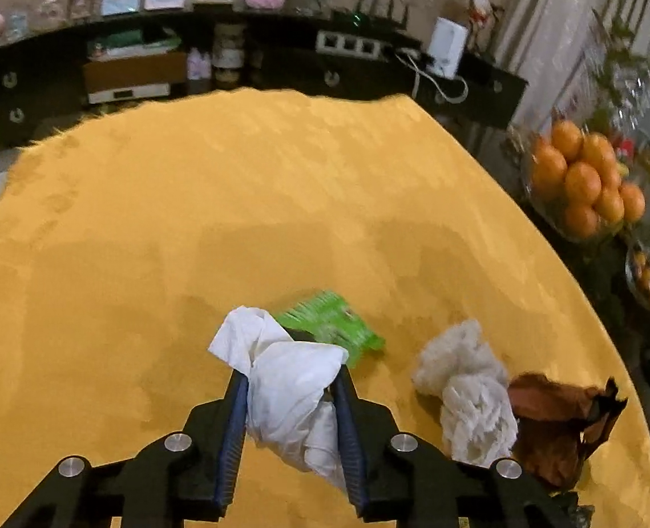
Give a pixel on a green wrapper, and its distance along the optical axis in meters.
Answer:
(332, 321), 0.194 meters

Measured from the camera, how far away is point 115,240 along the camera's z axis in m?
0.221

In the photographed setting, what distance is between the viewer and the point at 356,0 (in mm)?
1302

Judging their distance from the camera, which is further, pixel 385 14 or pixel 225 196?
pixel 385 14

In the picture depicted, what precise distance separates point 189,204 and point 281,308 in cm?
12.1

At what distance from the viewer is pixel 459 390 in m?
0.161

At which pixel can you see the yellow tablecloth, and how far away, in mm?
(202, 208), 262 mm

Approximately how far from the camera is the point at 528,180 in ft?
1.279

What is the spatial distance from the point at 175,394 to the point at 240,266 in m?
0.098

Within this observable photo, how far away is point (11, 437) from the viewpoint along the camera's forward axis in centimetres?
11.2

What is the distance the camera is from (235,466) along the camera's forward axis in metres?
0.076

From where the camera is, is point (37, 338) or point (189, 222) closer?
point (37, 338)

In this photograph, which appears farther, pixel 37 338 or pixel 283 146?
pixel 283 146

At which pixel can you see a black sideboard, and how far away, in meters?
[287, 74], 1.053 meters

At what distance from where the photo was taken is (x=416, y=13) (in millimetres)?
1430

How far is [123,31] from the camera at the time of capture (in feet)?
2.747

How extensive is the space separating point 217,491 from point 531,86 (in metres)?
2.104

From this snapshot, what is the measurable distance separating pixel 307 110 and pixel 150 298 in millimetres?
345

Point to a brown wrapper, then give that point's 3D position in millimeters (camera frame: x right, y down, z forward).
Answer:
(561, 426), at (143, 90, 157)

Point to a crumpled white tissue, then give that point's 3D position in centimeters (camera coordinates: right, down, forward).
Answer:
(292, 398), at (-0.9, 4.0, 9.9)

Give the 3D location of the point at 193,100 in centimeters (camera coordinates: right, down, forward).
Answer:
(-16.6, -21.8, 40.4)

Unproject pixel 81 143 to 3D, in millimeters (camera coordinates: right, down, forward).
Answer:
(-255, -137, 296)
